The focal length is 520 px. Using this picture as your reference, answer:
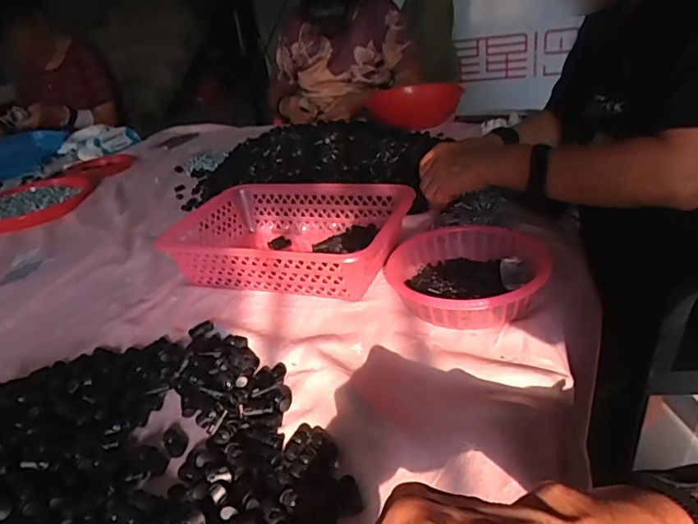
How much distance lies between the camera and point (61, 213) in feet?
3.333

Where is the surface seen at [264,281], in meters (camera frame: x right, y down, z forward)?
(-0.103, 0.023, 0.629)

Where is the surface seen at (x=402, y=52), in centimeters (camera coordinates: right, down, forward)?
(14.0, -54.3, 134.4)

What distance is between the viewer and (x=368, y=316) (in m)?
0.569

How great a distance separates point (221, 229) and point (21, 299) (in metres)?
0.280

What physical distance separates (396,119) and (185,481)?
3.680 ft

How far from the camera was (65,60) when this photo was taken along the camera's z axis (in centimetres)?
153.8

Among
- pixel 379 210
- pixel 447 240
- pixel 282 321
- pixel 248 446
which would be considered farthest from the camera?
pixel 379 210

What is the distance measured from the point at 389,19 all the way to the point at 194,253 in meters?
0.929

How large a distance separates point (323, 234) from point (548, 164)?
1.045ft

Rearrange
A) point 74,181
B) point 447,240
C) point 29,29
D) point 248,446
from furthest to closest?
point 29,29
point 74,181
point 447,240
point 248,446

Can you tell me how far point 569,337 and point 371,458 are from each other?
0.280 metres

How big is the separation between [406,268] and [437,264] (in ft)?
0.141

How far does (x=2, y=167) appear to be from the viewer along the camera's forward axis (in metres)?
1.257

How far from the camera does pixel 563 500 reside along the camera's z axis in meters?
0.235

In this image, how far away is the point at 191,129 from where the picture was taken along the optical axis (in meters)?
1.453

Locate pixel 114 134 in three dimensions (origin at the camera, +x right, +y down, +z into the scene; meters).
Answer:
(-0.608, -0.331, 1.340)

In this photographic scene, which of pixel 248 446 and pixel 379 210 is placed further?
pixel 379 210

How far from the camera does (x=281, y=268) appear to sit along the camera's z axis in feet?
1.974

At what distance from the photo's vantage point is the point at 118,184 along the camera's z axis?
1.086 m

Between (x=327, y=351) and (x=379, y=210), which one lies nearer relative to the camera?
(x=327, y=351)

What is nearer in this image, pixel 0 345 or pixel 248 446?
pixel 248 446

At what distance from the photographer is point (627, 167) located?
1.910ft
